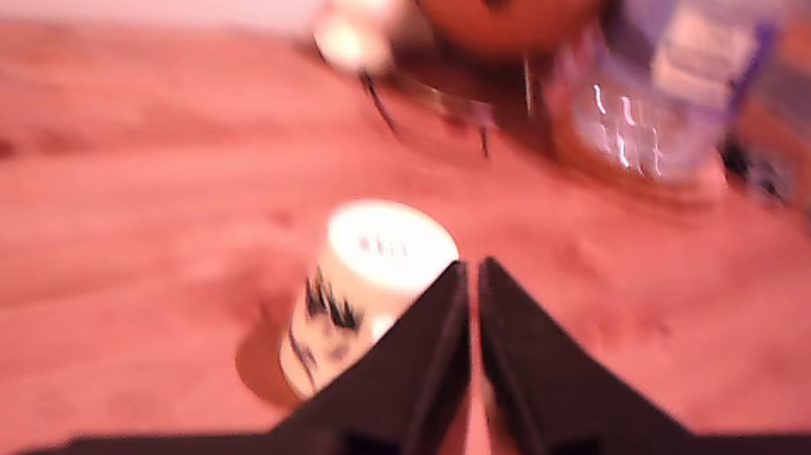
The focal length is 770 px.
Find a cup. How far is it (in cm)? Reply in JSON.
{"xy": [358, 293], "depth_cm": 37.3}
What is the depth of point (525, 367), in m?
0.093
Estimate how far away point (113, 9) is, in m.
0.732
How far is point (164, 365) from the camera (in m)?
0.388
